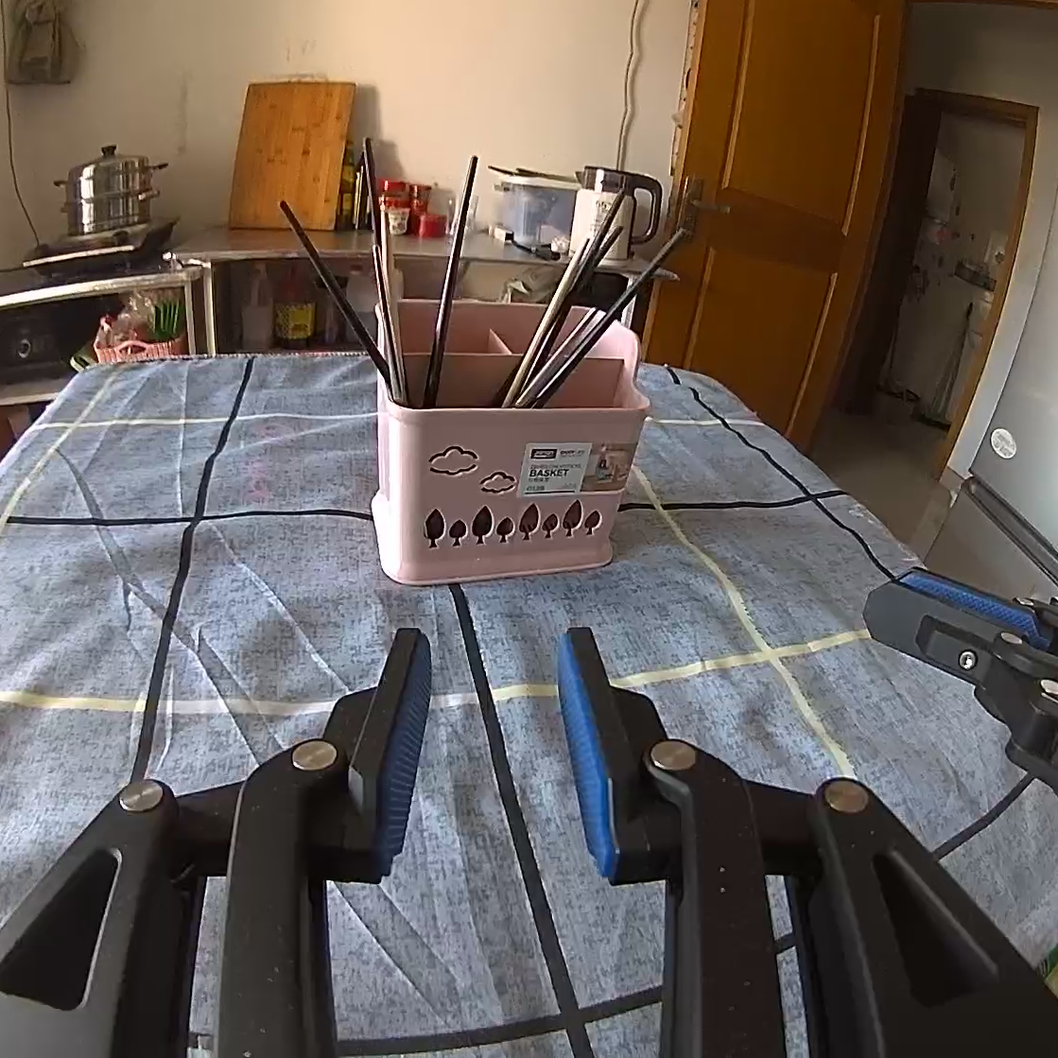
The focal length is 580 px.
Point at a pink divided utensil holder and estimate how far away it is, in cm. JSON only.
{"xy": [482, 492], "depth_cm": 31.7}
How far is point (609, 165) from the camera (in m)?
1.572
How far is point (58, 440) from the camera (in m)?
0.409
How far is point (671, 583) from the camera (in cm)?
35.1
